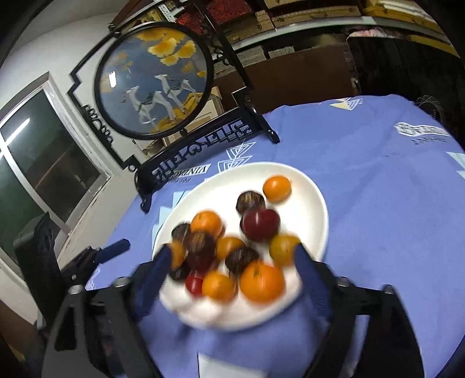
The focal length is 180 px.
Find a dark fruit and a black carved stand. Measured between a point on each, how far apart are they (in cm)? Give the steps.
Dark fruit: pixel (238, 260), depth ~ 17.6 cm
Black carved stand: pixel (243, 121), depth ~ 42.6 cm
Difference across the image ~ 25.9 cm
Depth difference = 42.6 - 17.6 = 25.0 cm
Total distance = sqrt(difference across the image**2 + depth difference**2) = sqrt(25.9**2 + 25.0**2) = 36.0 cm
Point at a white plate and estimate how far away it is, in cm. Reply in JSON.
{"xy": [304, 211], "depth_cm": 21.4}
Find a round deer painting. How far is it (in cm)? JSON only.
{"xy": [154, 78], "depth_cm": 31.4}
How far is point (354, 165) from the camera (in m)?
0.238
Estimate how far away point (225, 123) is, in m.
0.420
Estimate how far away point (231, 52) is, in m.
0.308
